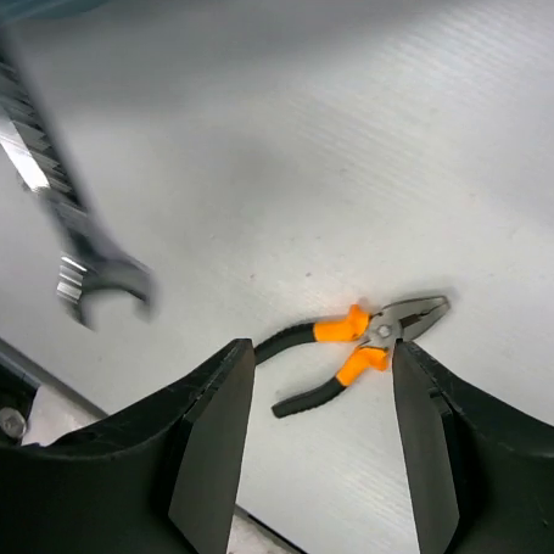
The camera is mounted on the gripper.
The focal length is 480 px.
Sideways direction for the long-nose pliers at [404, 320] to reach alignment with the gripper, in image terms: left.
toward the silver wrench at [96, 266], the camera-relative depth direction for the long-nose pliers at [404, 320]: closer
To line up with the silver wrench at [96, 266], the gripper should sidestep left.
